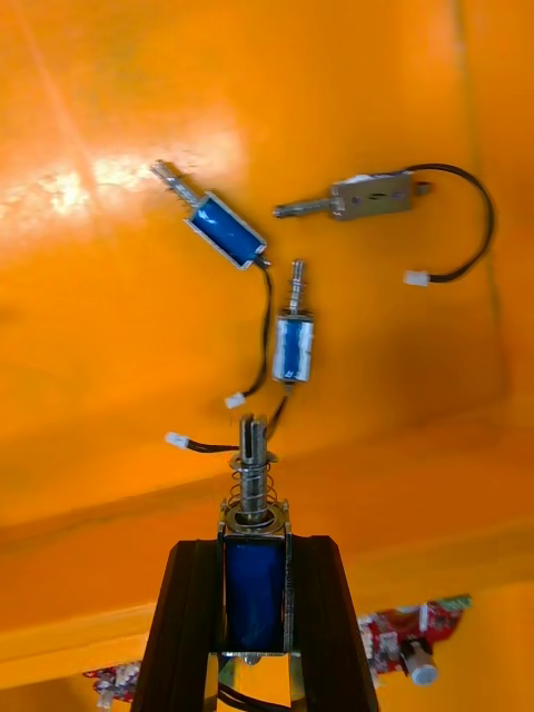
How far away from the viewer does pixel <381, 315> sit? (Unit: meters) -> around 0.195 meters
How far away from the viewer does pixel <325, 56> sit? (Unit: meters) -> around 0.160 meters
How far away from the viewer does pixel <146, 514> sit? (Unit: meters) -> around 0.219 meters
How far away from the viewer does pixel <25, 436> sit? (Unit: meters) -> around 0.220 meters
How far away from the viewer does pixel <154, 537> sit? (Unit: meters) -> around 0.202 meters
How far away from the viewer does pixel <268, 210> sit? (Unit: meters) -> around 0.179 meters
